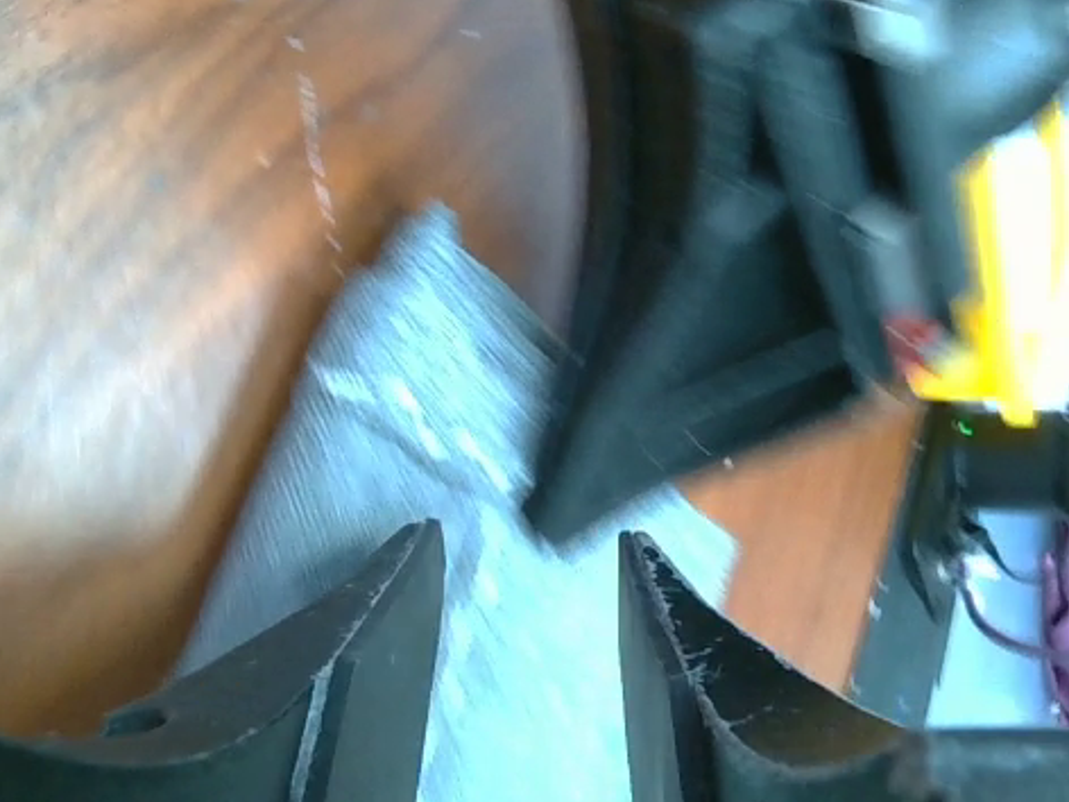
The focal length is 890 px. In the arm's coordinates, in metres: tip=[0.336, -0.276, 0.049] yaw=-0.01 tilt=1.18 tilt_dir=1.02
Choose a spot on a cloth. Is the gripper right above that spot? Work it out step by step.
Cloth: pixel (417, 404)
Spot straight below the gripper: (360, 532)
Offset right in the picture ≈ 0.009 m
Offset up in the picture ≈ 0.026 m
Picture right, in the arm's axes = (cos(yaw), sin(yaw)) = (cos(-0.01), sin(-0.01)) = (1.000, -0.010)
Picture up, in the arm's axes = (-sin(yaw), cos(yaw)) = (0.010, 1.000)
Move = offset right × picture right + offset up × picture up = 0.009 × (1.000, -0.010) + 0.026 × (0.010, 1.000) = (0.009, 0.026) m
Target = tip + move = (0.336, -0.276) + (0.009, 0.026) = (0.345, -0.250) m
Distance to move = √(0.009² + 0.026²) = 0.028 m
Lined up (within 0.02 m)? 0.028 ≥ 0.02, so no
